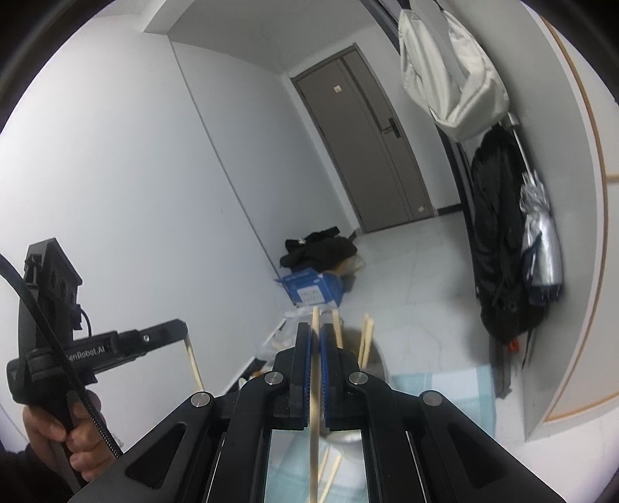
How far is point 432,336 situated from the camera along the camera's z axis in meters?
0.93

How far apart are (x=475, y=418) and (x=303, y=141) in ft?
8.04

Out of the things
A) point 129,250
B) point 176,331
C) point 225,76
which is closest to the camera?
point 176,331

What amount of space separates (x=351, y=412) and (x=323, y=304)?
1.46 metres

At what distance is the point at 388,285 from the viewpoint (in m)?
1.49

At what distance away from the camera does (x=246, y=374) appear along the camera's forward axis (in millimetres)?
1143

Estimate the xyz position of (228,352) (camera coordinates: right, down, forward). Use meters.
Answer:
(-0.448, 0.429, 1.106)

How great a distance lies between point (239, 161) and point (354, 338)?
4.910 feet

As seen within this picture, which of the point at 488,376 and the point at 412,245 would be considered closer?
the point at 488,376

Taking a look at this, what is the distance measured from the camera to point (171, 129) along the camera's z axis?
985 millimetres

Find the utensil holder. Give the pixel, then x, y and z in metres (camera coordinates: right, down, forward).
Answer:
(373, 362), at (0.062, 0.101, 0.237)

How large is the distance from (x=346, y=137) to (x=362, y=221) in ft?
3.16

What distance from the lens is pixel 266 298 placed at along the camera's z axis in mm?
1405

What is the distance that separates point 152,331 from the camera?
149mm

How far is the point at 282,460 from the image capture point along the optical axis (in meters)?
0.29

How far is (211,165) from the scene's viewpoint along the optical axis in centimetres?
121.8

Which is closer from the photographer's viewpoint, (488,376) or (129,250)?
(488,376)

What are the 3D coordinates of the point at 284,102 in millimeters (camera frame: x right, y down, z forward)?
(-327, -1702, 2005)
